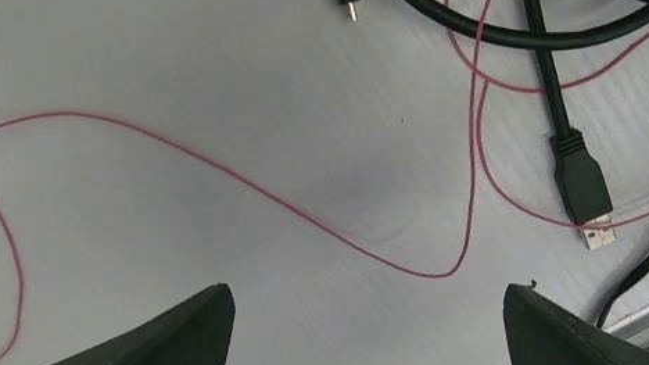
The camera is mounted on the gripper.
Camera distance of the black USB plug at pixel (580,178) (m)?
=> 0.202 meters
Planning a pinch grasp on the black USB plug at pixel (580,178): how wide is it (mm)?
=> 17 millimeters
